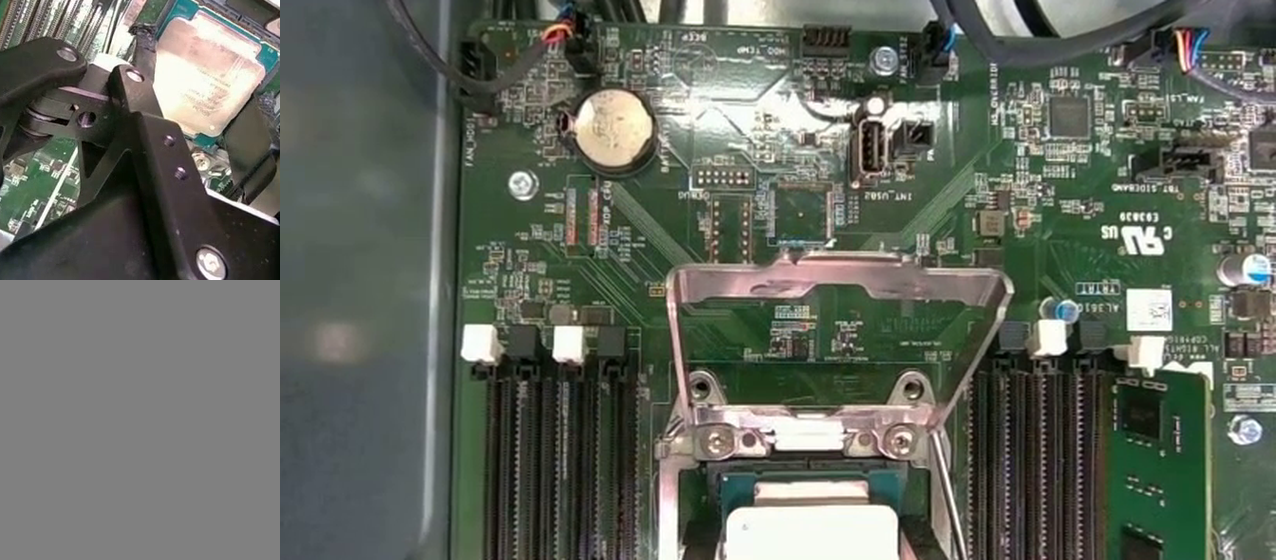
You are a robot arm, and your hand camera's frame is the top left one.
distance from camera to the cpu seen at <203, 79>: 5.7 inches
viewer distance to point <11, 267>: 2.2 inches
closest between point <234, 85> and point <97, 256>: point <97, 256>
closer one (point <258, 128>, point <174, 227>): point <174, 227>
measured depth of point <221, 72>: 5.6 inches
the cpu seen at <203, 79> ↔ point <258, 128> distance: 1.1 inches
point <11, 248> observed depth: 2.4 inches
